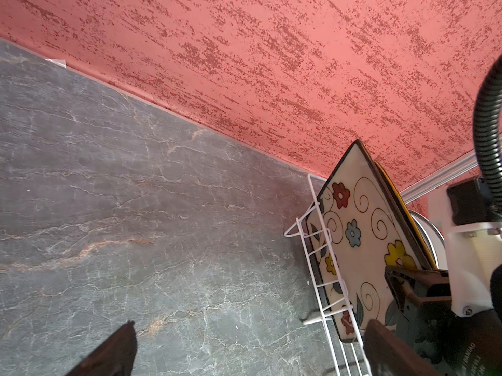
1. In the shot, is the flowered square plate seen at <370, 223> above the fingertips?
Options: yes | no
yes
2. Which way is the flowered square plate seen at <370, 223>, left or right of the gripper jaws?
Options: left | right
right
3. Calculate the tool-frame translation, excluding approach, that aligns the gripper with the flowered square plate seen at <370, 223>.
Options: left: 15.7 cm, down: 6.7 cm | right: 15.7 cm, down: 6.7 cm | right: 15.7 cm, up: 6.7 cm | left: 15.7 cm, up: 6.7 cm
right: 15.7 cm, down: 6.7 cm
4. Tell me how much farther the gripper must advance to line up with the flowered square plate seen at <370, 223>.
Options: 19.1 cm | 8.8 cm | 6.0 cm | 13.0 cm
19.1 cm
